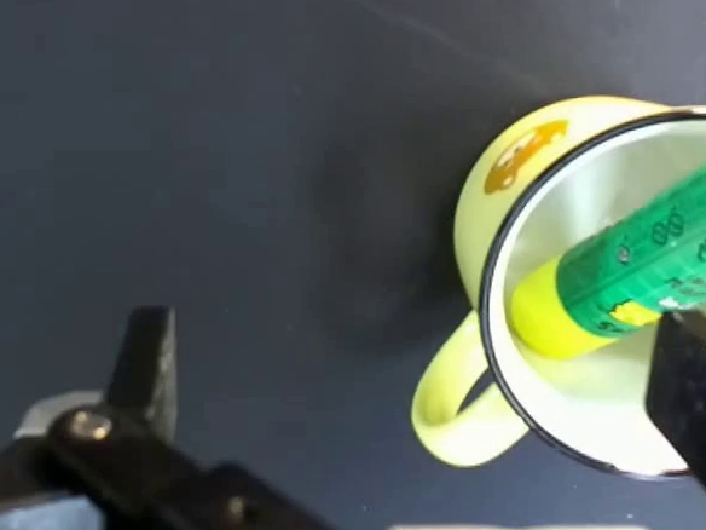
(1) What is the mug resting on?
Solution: The mug is resting on a dark, flat surface.
(2) Distance of the glue stick at pixel (664,242) from the lens?
Solution: Somewhere near 9.0 inches.
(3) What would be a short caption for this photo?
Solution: Glue stick in a yellow mug
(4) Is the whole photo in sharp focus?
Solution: No, the picture is somewhat soft and the gripper parts near the edges look blurry.
(5) What distance separates pixel (607,361) from the camera?
Solution: The depth is 11.5 inches.
